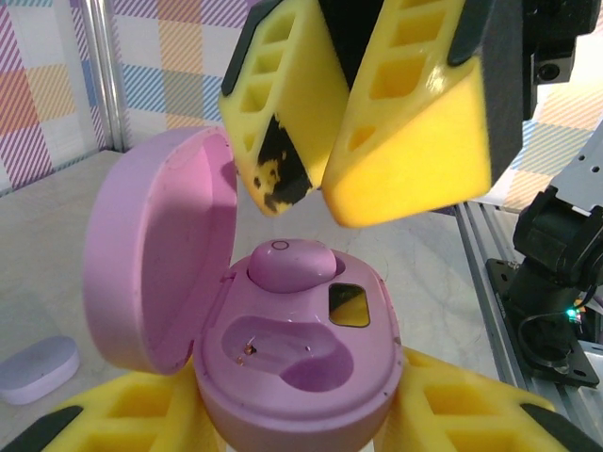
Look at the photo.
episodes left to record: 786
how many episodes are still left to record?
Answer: 786 episodes
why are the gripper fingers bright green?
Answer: they're not green, they're yellow and black
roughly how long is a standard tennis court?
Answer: a standard tennis court is about 23.8 metres long.
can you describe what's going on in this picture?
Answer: yellow and black gripper fingers are around an open pink earbud case above a pale tabletop, with checked patterned panels and another robot arm in the background.
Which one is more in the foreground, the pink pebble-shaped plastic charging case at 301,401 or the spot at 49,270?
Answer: the pink pebble-shaped plastic charging case at 301,401
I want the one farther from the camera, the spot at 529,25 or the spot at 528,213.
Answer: the spot at 528,213
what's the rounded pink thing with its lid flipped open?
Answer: an earbud charging case
